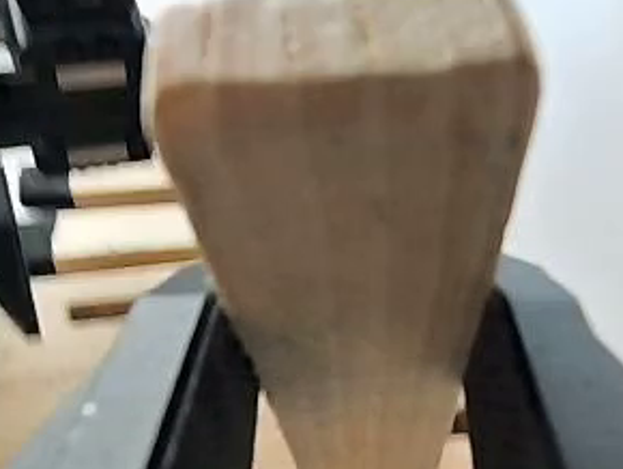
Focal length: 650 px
the spot at pixel column 566, row 218 depth estimate (millimetres)	378
the spot at pixel column 563, row 340 or the spot at pixel column 20, row 356 farther away	spot at pixel column 20, row 356
the spot at pixel column 312, row 442 compared to the spot at pixel column 282, row 261, nearer	spot at pixel column 282, row 261
the spot at pixel column 561, row 375 range from camera (millimetres)	64
the spot at pixel column 213, row 196 depth from viewpoint (millimetres)	61
